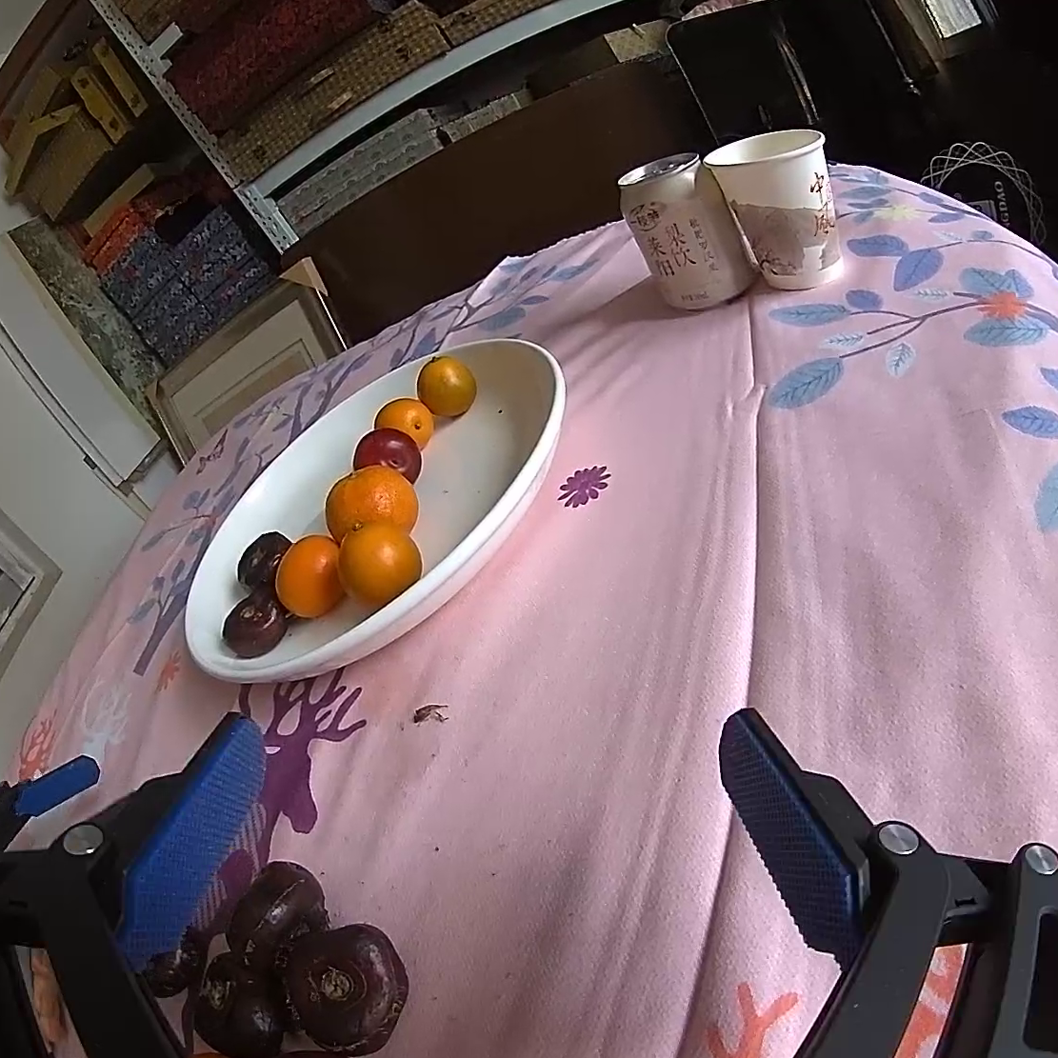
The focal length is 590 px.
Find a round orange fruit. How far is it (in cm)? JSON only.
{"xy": [382, 560], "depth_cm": 24.4}
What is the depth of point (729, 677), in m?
0.166
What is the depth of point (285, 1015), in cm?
14.4
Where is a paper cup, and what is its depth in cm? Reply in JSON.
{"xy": [773, 177], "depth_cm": 23.1}
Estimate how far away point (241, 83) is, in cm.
78.7
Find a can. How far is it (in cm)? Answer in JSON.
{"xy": [672, 203], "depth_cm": 27.8}
